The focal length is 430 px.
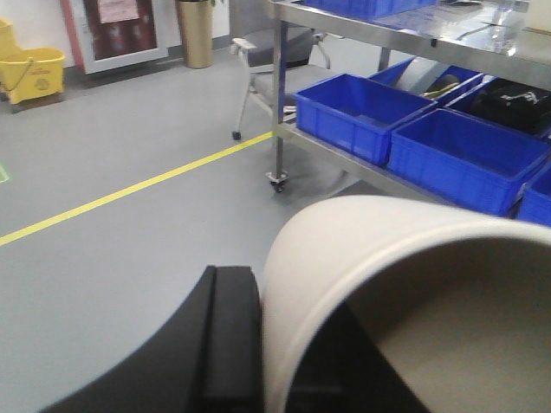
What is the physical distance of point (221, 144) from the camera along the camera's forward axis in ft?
8.315

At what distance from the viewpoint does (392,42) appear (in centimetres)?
127.0

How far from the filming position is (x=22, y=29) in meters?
2.937

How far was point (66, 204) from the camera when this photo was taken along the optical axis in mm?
2020

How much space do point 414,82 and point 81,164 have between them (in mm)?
1770

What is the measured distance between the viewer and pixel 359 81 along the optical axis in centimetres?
187.9

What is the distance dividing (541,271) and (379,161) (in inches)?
59.56

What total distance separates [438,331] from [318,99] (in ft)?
5.906

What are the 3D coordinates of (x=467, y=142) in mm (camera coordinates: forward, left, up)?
(1597, -708, 238)

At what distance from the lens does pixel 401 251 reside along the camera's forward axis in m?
0.080

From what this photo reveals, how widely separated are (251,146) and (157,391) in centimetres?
247.6

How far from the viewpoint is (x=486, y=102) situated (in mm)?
1636

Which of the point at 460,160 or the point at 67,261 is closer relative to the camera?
the point at 460,160

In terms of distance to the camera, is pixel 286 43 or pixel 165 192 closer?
pixel 286 43

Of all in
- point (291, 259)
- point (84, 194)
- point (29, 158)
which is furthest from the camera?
point (29, 158)

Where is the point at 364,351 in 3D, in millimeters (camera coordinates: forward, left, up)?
(86, -17, -28)

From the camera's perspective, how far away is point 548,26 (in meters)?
1.309

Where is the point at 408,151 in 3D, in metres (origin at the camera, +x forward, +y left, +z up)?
(1.463, -0.452, 0.186)

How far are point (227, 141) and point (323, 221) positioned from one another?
8.166 ft

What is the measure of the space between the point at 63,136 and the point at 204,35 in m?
1.525

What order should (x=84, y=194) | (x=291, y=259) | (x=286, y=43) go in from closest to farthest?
(x=291, y=259) → (x=286, y=43) → (x=84, y=194)

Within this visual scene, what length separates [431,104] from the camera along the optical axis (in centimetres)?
165.6

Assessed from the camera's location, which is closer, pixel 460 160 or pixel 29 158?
pixel 460 160
